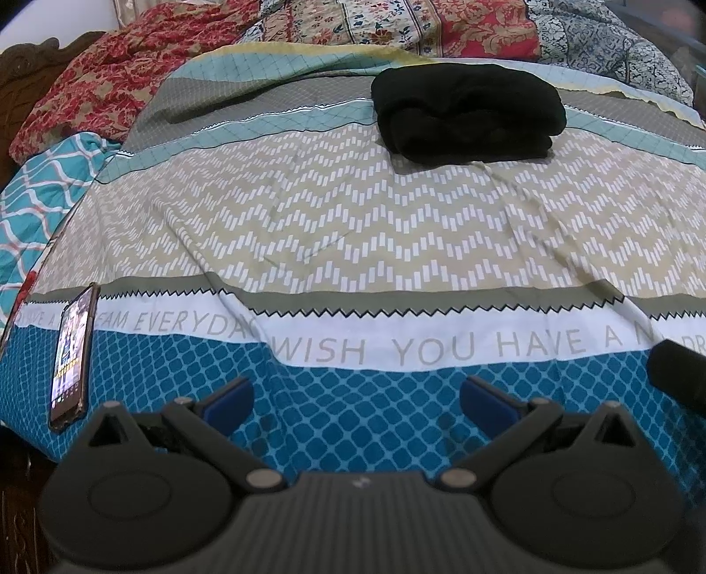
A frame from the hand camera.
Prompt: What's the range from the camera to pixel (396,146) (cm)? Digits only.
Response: 28.7

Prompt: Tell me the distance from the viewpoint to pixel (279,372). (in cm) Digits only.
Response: 18.7

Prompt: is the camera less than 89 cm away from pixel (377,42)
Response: yes

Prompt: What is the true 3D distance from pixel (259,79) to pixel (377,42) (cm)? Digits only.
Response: 22.7

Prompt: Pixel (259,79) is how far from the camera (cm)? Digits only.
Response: 48.4

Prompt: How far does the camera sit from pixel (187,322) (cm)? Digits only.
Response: 21.7

